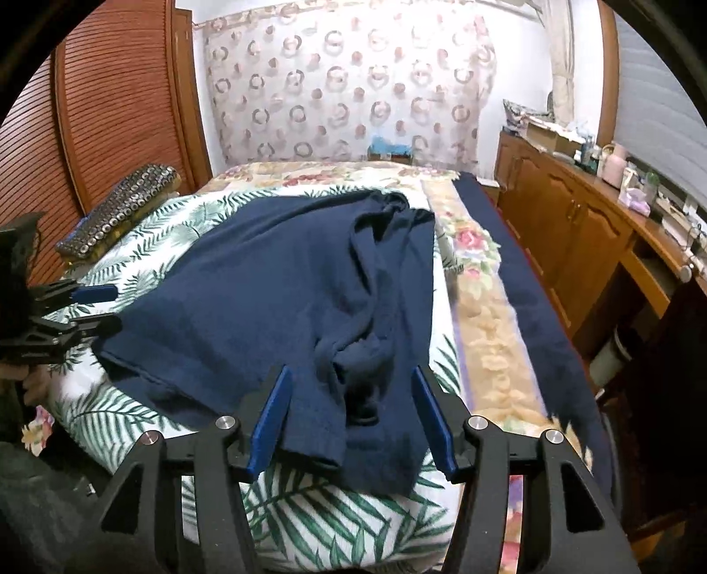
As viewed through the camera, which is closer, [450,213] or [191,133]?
[450,213]

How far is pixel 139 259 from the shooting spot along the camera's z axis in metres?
0.28

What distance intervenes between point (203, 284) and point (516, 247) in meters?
0.89

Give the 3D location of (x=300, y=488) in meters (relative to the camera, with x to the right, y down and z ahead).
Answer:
(-0.029, 0.107, 0.130)

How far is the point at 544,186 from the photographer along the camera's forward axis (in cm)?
117.6

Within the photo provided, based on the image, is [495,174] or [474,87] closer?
[474,87]

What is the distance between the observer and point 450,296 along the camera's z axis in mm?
605

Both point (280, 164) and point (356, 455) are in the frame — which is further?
point (280, 164)

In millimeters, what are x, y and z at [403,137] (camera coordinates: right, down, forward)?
(388, -1231, 1767)

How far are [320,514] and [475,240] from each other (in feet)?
2.72

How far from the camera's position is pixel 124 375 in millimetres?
162

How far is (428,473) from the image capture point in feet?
0.46

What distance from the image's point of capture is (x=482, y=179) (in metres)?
1.87

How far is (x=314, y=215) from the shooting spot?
277 mm

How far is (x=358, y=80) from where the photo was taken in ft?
4.92

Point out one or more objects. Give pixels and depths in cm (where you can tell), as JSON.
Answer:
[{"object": "wooden sideboard", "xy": [588, 230]}, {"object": "slatted wooden wall", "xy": [111, 124]}, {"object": "garment", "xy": [283, 292], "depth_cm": 21.1}]

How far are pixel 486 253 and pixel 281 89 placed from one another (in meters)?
1.93

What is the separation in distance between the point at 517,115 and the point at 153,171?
2.12 m
